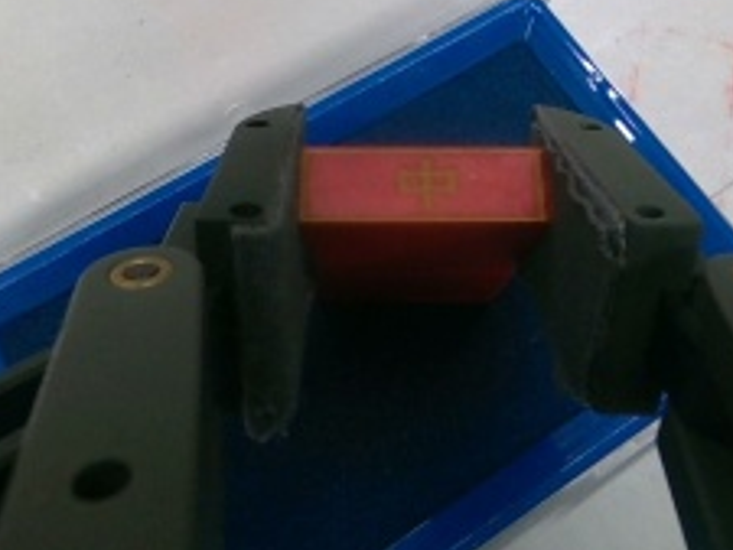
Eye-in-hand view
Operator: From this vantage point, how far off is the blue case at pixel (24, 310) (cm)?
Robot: Somewhere near 13 cm.
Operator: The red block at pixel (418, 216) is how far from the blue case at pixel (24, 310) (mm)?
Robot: They're about 79 mm apart.
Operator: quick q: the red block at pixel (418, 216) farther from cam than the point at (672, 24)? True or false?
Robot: false
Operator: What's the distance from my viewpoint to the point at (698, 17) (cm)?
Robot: 16 cm, roughly.
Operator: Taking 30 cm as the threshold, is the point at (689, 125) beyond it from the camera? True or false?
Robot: false
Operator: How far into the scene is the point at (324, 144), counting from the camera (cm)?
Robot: Roughly 14 cm.
